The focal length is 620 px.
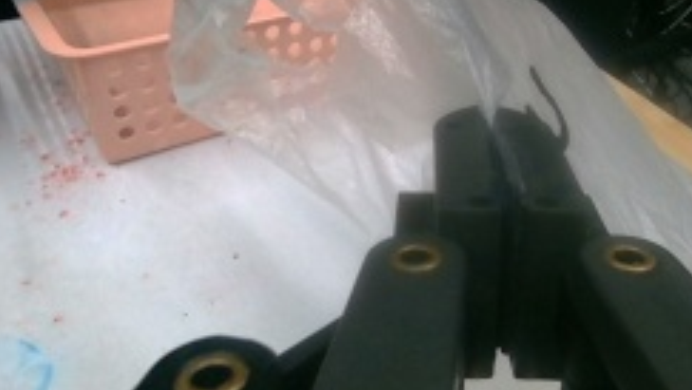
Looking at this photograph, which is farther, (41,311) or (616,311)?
(41,311)

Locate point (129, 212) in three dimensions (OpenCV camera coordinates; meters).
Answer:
(-0.116, 0.008, 0.361)

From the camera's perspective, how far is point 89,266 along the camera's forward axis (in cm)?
33.5

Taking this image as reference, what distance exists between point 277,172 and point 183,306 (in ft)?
0.338

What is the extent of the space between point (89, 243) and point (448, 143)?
288 millimetres

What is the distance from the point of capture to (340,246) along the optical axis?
0.348 m

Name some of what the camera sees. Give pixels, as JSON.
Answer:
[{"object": "clear plastic bag", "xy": [405, 58]}]

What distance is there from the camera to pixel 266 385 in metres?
0.060

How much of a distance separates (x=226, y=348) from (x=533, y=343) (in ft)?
0.132

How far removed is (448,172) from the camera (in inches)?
3.49

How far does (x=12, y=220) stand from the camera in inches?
13.94

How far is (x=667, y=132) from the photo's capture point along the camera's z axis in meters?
0.468

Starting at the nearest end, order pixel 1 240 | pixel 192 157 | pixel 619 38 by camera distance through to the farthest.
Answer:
pixel 1 240
pixel 192 157
pixel 619 38

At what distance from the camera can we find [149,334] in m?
0.307

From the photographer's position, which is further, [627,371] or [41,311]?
[41,311]

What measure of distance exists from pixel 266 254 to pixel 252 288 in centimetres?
2.3

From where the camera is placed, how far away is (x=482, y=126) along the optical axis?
0.106m

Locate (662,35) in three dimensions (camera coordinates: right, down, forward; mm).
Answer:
(899, -452, 1625)
